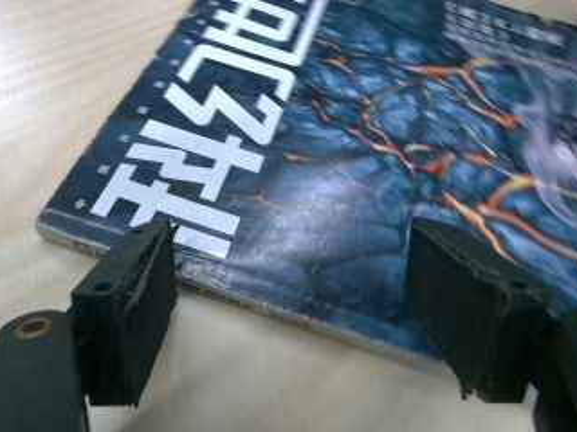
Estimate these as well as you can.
Seen from the camera, pixel (379, 404) lies at a depth of 0.10 meters.
Looking through the camera, pixel (440, 294) is about 0.08 meters away.
The photo places pixel (487, 69) at a depth of 0.18 meters.
Taking depth into account, pixel (24, 301) and pixel (442, 413) are 0.12 meters apart.
